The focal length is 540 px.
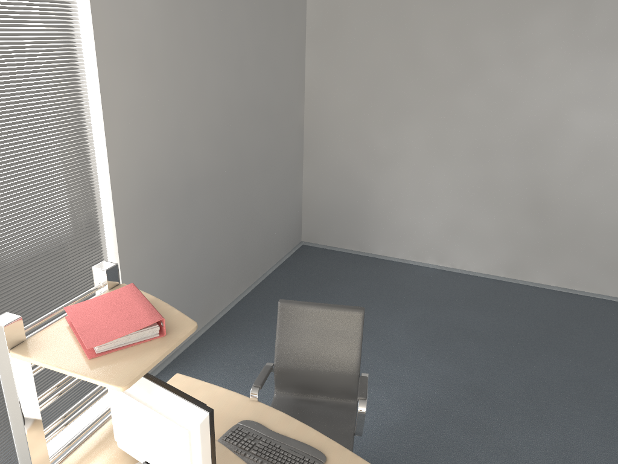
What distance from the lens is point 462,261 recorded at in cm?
585

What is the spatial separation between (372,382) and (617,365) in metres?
2.03

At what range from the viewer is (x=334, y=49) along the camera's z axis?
18.5 ft

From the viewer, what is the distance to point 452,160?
5.53 meters

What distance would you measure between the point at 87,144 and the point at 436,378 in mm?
2960

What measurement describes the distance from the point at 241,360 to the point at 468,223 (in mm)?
2876

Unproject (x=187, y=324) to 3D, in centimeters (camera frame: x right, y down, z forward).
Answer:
(-44, 34, 194)

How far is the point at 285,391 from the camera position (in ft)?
10.1

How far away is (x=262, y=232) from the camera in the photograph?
5.46 m

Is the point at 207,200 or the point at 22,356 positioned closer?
the point at 22,356

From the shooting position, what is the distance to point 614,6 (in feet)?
15.1

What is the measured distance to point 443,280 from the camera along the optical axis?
5683 mm

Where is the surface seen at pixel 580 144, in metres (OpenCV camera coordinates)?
(2.55, -0.82, 5.04)

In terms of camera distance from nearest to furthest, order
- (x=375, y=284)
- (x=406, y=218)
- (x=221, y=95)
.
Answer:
1. (x=221, y=95)
2. (x=375, y=284)
3. (x=406, y=218)

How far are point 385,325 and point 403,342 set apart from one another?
0.29 meters

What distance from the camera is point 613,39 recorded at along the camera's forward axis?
4670 mm

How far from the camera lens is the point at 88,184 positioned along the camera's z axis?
10.6ft

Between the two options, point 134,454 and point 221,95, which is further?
point 221,95

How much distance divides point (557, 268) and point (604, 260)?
16.8 inches

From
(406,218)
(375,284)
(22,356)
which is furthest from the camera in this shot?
(406,218)

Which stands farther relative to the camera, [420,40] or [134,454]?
[420,40]

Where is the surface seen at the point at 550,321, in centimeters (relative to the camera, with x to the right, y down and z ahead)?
(222, 83, 494)

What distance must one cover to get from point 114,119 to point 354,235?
3530 mm
